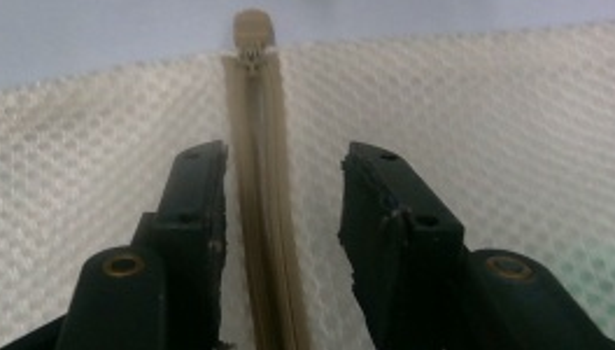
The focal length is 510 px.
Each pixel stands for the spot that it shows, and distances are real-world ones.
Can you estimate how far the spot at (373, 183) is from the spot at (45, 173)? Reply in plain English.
The actual distance between the spot at (45, 173) and the spot at (373, 183) is close to 3.4 inches.

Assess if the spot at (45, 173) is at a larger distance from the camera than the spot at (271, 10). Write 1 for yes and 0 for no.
0

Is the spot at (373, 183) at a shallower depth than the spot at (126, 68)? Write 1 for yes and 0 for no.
1

